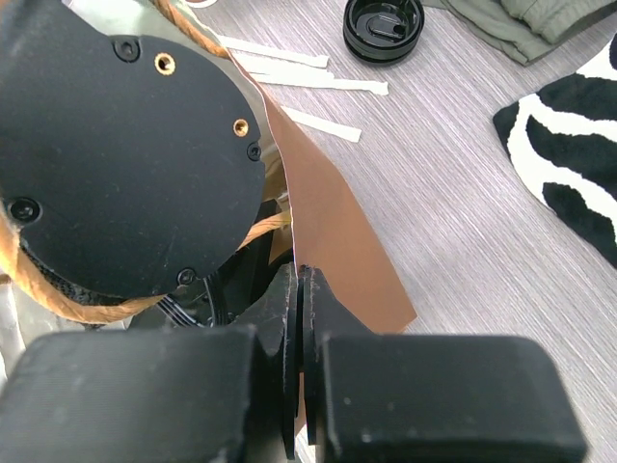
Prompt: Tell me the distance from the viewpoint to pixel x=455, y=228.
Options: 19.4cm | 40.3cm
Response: 40.3cm

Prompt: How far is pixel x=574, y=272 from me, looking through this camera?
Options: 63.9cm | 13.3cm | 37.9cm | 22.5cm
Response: 37.9cm

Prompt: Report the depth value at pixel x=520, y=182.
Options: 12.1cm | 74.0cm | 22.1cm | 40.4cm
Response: 40.4cm

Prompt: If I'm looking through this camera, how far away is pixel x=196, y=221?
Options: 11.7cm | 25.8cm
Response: 11.7cm

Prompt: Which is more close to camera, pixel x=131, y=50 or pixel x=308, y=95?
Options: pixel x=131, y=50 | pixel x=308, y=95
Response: pixel x=131, y=50

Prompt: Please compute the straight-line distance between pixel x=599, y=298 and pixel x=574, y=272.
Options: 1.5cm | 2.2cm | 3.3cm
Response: 3.3cm

